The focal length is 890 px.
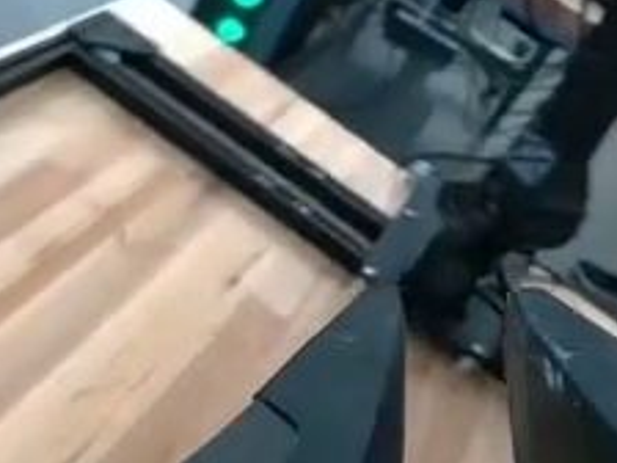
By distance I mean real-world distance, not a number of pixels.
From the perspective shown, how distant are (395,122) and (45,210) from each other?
2.00 meters

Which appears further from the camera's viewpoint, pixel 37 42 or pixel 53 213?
pixel 37 42

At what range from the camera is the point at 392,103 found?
2638 mm

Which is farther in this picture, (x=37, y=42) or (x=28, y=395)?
(x=37, y=42)

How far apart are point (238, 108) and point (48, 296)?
0.29 m

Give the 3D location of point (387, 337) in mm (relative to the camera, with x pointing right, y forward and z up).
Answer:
(8, 89, -10)

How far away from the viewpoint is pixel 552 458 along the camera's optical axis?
0.275 feet

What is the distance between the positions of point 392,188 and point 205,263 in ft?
0.80

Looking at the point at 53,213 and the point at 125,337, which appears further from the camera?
the point at 53,213

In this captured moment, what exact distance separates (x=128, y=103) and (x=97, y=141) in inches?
2.33

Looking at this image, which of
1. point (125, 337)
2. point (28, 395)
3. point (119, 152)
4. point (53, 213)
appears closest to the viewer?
point (28, 395)

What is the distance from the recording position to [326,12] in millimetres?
2435

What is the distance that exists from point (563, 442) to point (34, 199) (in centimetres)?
60.6

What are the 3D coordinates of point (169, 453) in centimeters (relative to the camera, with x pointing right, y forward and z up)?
(-8.2, 55.0, -13.2)

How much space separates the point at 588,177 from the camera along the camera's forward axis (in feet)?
2.14

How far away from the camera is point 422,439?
65.1cm

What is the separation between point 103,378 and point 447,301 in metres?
0.29

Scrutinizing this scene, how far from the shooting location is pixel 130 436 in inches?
21.46

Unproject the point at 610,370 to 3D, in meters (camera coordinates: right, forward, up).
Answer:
(0.027, 0.080, -0.013)

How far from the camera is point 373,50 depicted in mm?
2806

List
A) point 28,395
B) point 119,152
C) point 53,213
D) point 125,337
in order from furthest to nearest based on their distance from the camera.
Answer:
point 119,152, point 53,213, point 125,337, point 28,395

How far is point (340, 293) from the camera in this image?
72.1cm

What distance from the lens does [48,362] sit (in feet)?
1.83
